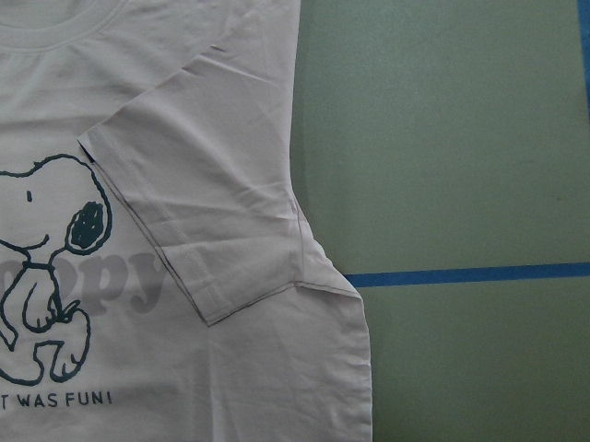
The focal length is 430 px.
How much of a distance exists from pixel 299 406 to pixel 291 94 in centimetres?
23.3

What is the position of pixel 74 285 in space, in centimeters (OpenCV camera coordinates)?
(-16.6, 5.0, 31.9)

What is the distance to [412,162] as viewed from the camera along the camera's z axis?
0.320 metres

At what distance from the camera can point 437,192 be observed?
31.8 cm

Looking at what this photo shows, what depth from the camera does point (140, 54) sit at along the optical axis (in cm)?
33.5

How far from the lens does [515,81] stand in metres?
0.322

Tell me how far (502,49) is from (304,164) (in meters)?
0.175

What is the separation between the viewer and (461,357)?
0.308 meters

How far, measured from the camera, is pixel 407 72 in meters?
0.326

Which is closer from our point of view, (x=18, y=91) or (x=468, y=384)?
(x=468, y=384)

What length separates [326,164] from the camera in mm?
323

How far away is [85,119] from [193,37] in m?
0.106

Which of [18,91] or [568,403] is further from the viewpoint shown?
[18,91]

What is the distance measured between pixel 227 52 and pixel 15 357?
282mm

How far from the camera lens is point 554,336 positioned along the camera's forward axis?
0.306 meters

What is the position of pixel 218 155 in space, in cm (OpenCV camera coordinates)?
(-5.9, -4.9, 32.3)

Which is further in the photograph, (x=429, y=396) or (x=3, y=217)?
(x=3, y=217)

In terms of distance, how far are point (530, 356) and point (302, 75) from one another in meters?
0.267

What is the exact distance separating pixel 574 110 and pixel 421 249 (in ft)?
0.513

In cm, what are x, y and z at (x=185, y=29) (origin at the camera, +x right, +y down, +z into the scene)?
(-8.7, -14.9, 33.5)

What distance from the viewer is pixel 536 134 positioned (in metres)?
0.319
